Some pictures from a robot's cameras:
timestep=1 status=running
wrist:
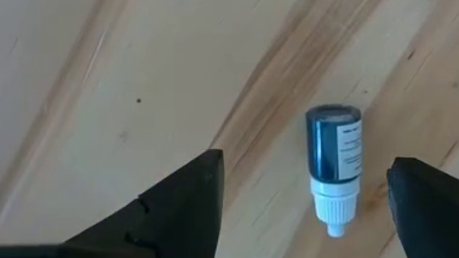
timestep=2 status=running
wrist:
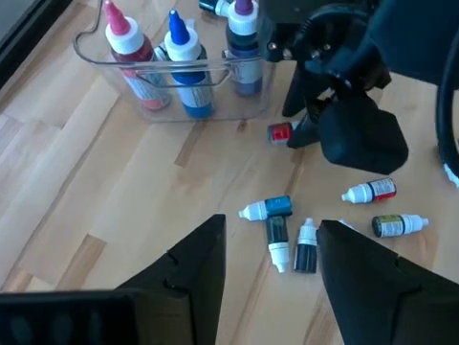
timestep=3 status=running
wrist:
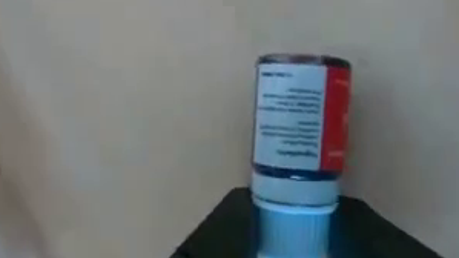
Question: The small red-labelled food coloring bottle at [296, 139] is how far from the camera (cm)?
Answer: Approx. 9.0 cm.

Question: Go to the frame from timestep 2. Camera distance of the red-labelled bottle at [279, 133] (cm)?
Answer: Approx. 31.9 cm.

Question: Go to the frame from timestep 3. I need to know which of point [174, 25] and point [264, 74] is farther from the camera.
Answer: Point [174, 25].

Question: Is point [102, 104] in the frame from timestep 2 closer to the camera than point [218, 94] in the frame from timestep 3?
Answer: No.

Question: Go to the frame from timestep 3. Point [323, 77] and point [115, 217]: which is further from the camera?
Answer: Point [115, 217].

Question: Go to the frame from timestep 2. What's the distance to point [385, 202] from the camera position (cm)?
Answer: Approx. 28.8 cm.

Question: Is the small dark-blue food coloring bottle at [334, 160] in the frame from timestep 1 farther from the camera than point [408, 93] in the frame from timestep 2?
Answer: No.

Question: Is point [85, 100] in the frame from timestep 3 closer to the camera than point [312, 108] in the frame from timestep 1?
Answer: Yes.

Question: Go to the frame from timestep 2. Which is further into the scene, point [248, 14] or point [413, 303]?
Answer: Point [248, 14].

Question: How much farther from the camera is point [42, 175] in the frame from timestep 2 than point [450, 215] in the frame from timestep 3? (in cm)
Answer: 22.5 cm.

